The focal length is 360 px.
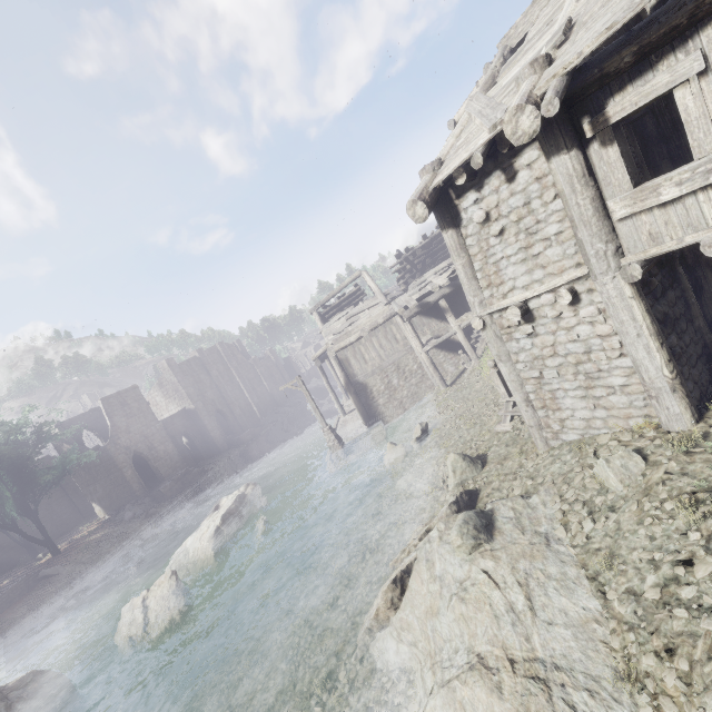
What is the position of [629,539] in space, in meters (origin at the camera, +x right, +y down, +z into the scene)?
(3.86, 2.59, 5.03)

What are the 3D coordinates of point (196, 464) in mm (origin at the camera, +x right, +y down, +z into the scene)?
(-18246, 12397, 40688)

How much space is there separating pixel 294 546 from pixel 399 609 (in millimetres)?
8630

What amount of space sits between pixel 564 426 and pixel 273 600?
10.4 m

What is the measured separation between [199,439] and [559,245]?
43.4 metres

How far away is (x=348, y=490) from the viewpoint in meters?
16.4

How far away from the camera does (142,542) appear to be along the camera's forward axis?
2491 cm

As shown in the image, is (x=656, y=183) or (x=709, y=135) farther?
(x=656, y=183)

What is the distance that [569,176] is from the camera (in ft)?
18.5

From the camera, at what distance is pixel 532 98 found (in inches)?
201

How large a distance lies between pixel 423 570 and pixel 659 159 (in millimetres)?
16863

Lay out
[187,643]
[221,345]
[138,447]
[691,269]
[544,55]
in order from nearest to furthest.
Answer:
[544,55], [691,269], [187,643], [138,447], [221,345]

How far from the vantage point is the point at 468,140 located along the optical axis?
6941 mm

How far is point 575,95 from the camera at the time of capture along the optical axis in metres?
5.30

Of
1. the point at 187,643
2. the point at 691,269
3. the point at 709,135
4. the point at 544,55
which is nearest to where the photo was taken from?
the point at 709,135

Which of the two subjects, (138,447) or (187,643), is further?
(138,447)

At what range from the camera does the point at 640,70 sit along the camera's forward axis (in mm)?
4766

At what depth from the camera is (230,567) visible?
52.9 ft

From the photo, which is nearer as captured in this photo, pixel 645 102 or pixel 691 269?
pixel 645 102

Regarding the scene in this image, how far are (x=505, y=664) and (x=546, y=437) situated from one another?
192 inches

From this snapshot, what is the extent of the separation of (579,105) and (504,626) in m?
7.80

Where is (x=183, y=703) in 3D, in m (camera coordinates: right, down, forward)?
(-4.66, 9.37, 9.59)

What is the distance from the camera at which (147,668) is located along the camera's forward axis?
12.2 metres
